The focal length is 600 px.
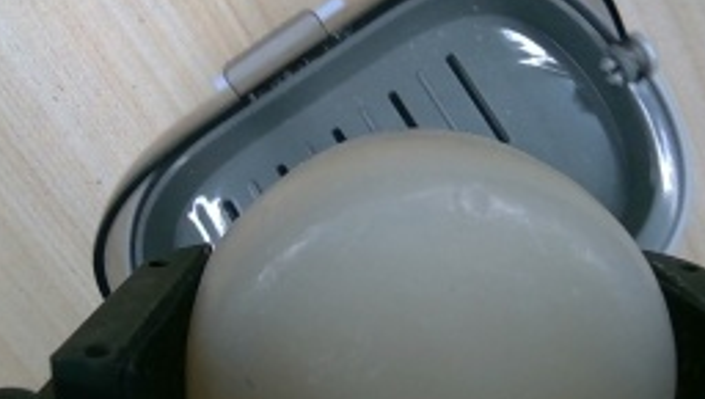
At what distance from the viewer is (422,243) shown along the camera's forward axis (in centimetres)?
7.0

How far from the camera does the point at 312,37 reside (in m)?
0.167

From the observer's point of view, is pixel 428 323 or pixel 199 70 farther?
pixel 199 70

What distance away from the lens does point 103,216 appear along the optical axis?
0.174 m

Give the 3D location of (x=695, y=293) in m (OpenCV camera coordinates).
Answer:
(0.047, 0.013, 0.080)

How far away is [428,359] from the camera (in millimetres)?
72

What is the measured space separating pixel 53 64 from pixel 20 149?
0.027m

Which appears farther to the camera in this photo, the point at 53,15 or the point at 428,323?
the point at 53,15

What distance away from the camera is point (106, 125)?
0.174 m

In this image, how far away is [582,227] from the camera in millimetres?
72

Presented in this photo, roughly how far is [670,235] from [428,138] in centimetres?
13.8

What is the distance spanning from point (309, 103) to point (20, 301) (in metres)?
0.109

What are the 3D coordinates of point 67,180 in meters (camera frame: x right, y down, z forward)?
(-0.083, -0.005, 0.176)

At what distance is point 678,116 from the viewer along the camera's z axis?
176 millimetres

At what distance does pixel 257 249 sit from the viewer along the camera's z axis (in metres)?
0.073

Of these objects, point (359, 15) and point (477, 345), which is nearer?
point (477, 345)

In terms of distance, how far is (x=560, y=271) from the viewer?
71 millimetres

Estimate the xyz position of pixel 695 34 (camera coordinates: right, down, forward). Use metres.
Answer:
(0.099, -0.047, 0.174)

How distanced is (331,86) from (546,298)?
0.103 meters

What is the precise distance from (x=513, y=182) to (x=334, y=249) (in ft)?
0.076

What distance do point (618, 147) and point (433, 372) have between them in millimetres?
127
